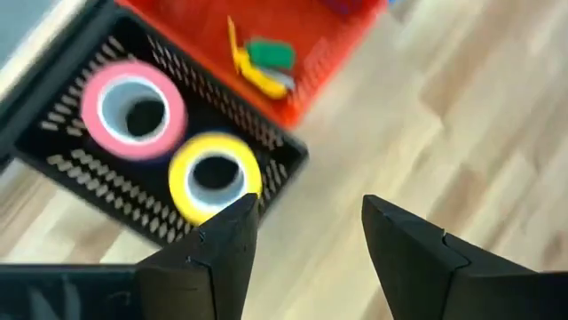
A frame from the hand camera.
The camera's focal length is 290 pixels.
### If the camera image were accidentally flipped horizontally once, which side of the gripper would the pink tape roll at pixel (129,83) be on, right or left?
right

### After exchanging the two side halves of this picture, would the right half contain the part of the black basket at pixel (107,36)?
yes

